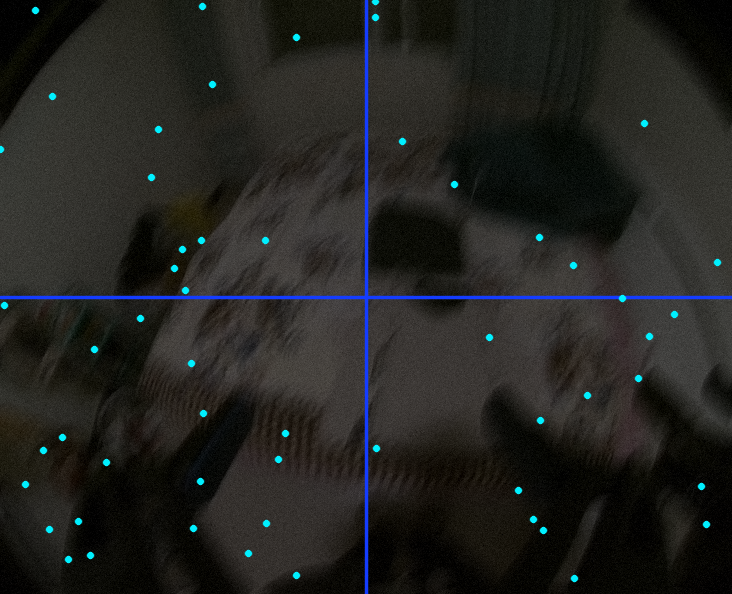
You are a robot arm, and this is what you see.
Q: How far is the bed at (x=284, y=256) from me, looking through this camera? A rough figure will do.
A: 1004 mm
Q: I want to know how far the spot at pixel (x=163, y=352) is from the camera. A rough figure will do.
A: 799 mm
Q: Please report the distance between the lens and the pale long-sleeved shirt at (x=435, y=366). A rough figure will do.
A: 741 mm
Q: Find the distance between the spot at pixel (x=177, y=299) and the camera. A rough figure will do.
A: 986 mm
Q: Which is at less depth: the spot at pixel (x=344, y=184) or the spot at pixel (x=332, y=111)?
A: the spot at pixel (x=344, y=184)
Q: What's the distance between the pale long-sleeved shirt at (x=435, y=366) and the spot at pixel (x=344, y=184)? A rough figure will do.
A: 922 mm
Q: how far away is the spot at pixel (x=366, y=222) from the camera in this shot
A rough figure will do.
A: 1060 mm
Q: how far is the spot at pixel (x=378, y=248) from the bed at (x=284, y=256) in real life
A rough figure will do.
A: 382 mm
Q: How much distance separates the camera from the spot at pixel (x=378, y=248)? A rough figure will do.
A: 834 mm
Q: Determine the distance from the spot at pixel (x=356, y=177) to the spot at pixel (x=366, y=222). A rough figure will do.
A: 340 mm
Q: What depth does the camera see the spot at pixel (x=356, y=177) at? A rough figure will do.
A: 1236 mm
